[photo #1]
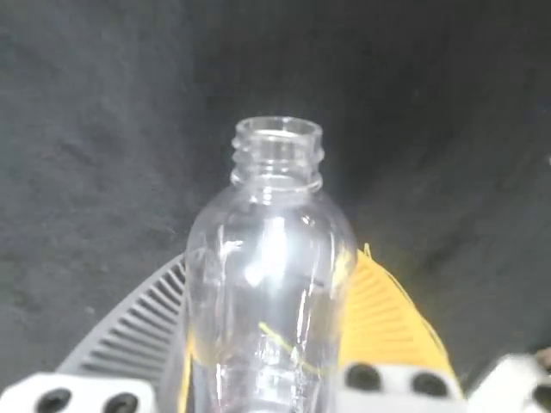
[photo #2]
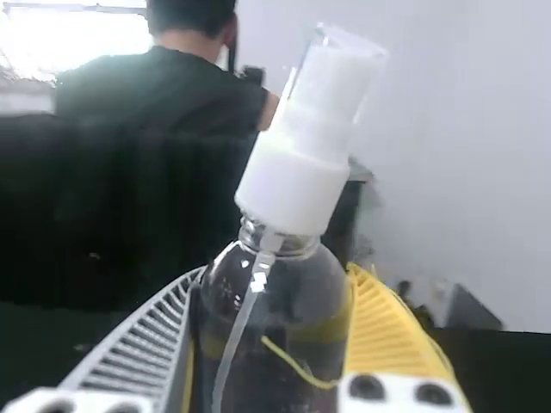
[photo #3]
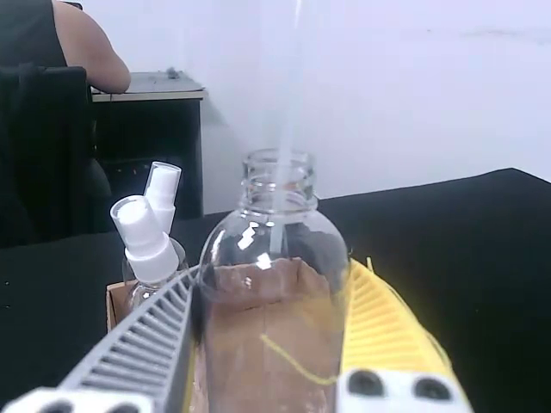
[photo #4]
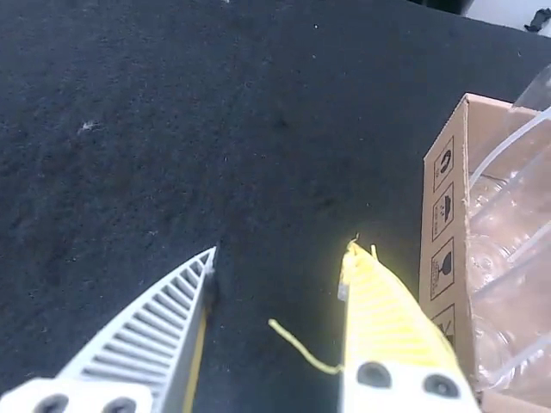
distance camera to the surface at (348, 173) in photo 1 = 5.6 in
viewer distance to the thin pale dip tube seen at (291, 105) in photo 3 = 54.3 in
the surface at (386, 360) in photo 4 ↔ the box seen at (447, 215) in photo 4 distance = 4.9 in
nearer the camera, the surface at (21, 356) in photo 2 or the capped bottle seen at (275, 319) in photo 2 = the capped bottle seen at (275, 319) in photo 2
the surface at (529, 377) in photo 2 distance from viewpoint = 13.7 in
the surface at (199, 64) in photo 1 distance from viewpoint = 4.7 in
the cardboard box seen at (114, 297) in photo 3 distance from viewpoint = 11.1 in
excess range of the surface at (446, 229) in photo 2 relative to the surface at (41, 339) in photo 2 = 37.3 in
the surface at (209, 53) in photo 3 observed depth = 64.6 in
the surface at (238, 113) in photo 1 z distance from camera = 5.1 in
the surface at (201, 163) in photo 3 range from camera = 68.5 in
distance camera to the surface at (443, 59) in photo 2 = 52.7 in
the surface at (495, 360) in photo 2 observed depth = 14.5 in
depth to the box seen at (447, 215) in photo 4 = 7.5 in
